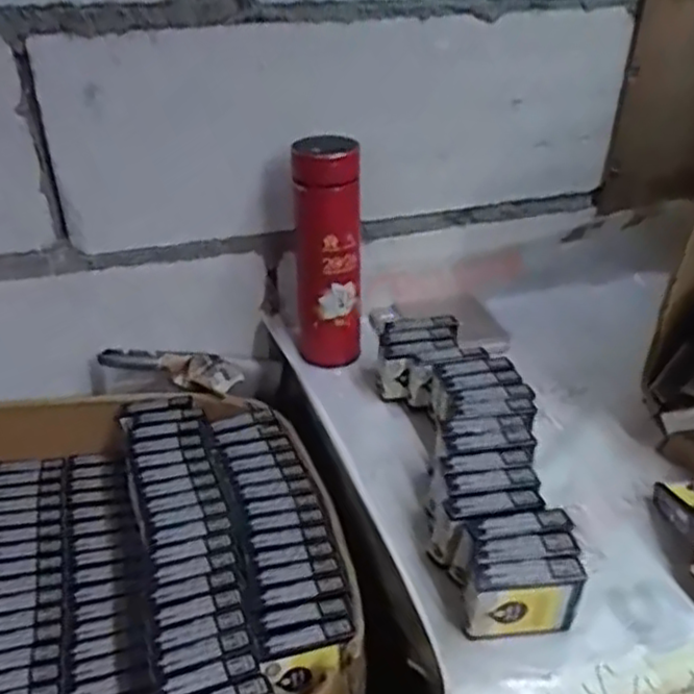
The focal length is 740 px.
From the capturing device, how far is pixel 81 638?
58.4 cm

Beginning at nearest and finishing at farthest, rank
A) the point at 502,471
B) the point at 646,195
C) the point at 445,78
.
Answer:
the point at 502,471
the point at 445,78
the point at 646,195

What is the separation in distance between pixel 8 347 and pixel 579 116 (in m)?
0.676

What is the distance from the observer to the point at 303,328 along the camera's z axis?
78.2cm

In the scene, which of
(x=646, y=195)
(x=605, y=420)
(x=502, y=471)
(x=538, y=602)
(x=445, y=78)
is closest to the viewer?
(x=538, y=602)

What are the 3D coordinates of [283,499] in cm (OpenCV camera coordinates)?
(-5.5, 13.3, 64.4)

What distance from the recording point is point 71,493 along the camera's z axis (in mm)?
722

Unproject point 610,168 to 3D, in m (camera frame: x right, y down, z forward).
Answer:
(0.314, -0.213, 0.879)

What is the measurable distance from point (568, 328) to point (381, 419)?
0.861 feet

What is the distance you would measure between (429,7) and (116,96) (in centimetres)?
31.5

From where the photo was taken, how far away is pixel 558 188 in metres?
0.880

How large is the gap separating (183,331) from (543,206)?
0.449 metres

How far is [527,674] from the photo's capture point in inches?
18.58

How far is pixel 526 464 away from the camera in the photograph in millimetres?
568

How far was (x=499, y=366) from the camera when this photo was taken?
68.6cm

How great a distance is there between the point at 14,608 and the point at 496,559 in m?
0.401

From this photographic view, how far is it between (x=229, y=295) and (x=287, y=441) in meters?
0.195

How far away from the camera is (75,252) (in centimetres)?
71.2

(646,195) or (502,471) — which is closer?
(502,471)

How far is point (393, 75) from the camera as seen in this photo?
0.760 metres

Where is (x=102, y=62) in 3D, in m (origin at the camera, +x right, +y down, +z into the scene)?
(-0.227, -0.265, 0.686)

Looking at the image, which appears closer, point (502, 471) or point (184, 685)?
point (184, 685)

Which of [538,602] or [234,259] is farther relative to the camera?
[234,259]
